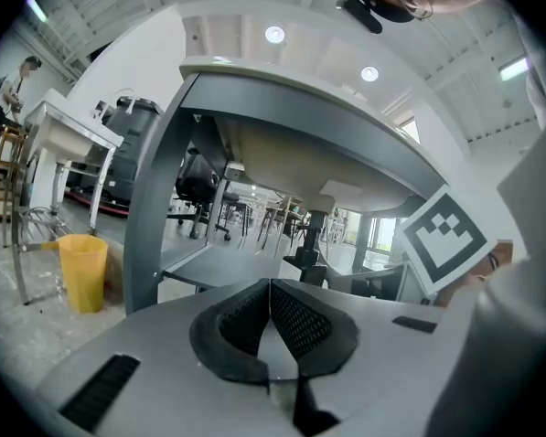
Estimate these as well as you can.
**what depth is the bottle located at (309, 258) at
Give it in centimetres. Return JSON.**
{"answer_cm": 25.2}

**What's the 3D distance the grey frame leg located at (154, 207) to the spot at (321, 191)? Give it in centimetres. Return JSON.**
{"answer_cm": 31.9}

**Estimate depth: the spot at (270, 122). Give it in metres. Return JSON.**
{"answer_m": 0.147}

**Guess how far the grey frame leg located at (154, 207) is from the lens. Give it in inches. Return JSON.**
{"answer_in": 5.9}

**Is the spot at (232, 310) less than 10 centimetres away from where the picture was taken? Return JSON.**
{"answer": true}

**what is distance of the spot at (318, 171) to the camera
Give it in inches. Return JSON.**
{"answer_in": 9.8}

